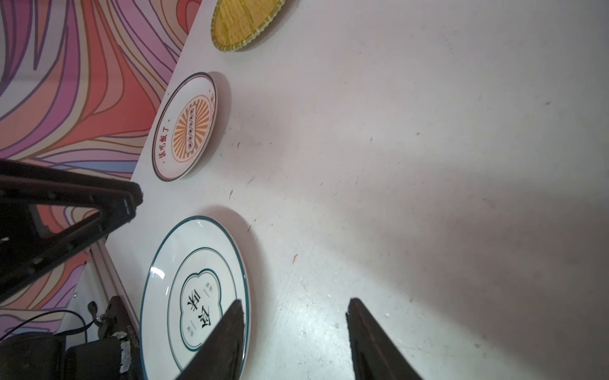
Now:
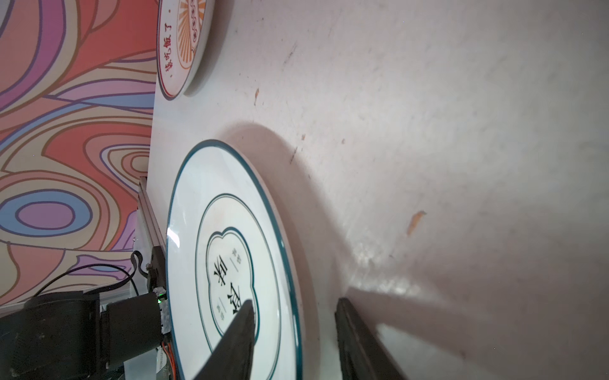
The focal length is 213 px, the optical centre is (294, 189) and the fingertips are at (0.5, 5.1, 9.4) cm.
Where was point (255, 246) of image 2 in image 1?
[224, 279]
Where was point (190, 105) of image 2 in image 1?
[179, 186]
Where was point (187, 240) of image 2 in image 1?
[164, 282]
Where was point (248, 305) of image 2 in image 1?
[237, 304]
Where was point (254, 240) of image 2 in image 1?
[223, 275]
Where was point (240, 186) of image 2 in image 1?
[216, 242]
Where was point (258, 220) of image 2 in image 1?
[228, 262]
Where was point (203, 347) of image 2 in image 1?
[171, 368]
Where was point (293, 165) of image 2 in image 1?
[248, 233]
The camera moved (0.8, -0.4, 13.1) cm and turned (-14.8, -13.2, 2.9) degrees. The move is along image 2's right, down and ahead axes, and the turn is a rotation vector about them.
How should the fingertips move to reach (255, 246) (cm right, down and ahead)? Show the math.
In image 1: (224, 279)
Lens distortion: small, but non-square pixels can throw off triangulation
Depth by eye ≈ 14.0 cm
Right of the camera ≈ -2.5 cm
Down from the camera ≈ 3.5 cm
From the fingertips = (right, down, depth) − fingertips = (-2.5, 3.5, 14.0) − (0.5, 5.1, 9.4) = (-3.0, -1.6, 4.6) cm
Between the fingers? no
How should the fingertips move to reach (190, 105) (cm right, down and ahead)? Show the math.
In image 1: (179, 186)
Lens distortion: small
With the camera's turn undone = (179, 186) rotated by (14.8, 13.2, -2.9) degrees = (232, 137)
Shift in x = 232 − 190 = 42 px
Pixels from centre = 232 − 294 = -62 px
Depth = (focal length × move right − pixels from centre × move ahead) / shift = (213 × 0.8 − (-62) × 13.1) / 42 = (170.4 − (-812.2)) / 42 = 982.6 / 42 = 23.4 cm
Right of the camera ≈ -11.4 cm
Down from the camera ≈ -8.6 cm
From the fingertips = (right, down, depth) − fingertips = (-11.4, -8.6, 23.4) − (0.5, 5.1, 9.4) = (-11.9, -13.7, 14.0) cm
Between the fingers? no
